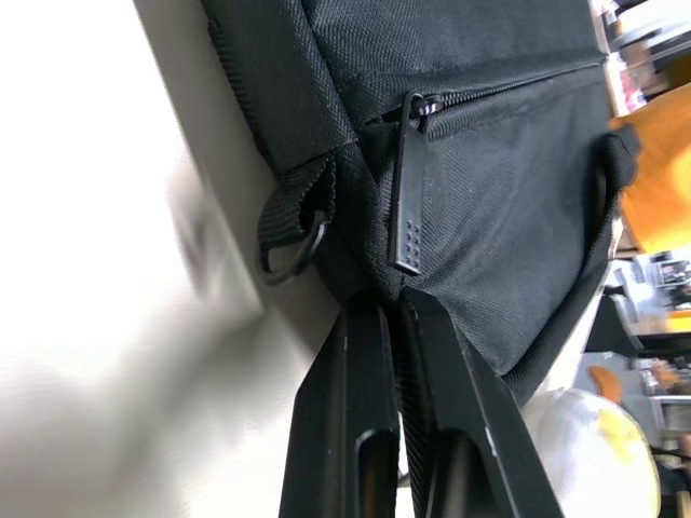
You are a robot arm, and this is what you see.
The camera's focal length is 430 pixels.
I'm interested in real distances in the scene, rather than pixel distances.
- Measure the point at x=197, y=135 to the point at x=571, y=259, straight line.
- 187 mm.
- Tell me if the point at x=571, y=259 is beyond 100 mm from the camera. Return a boolean.
- True
- At what distance from the camera does the point at x=289, y=77 appear?
- 86 mm.
- Distance of the point at x=513, y=145 relative to the point at x=353, y=55?
- 74 mm.
